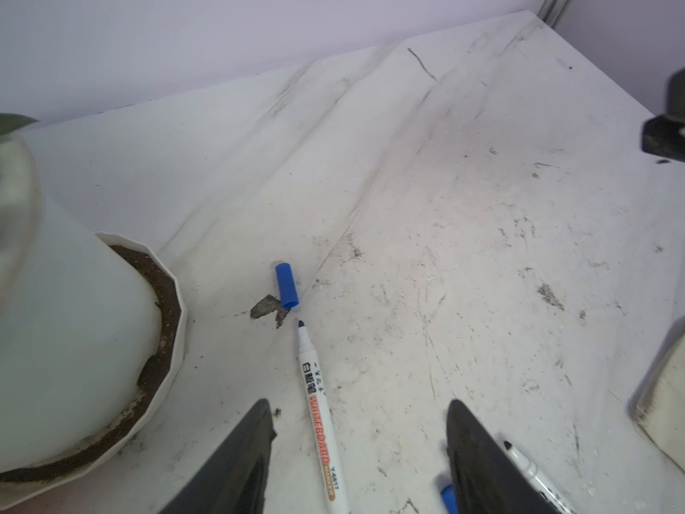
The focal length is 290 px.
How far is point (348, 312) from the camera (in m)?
0.25
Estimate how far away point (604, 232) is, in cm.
31.4
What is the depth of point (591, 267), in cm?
29.3
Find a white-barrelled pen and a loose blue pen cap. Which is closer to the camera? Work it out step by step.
White-barrelled pen: pixel (317, 408), depth ~ 20.9 cm
Loose blue pen cap: pixel (287, 291), depth ~ 23.7 cm
Depths: 20.9 < 23.7
Closer to the camera: white-barrelled pen
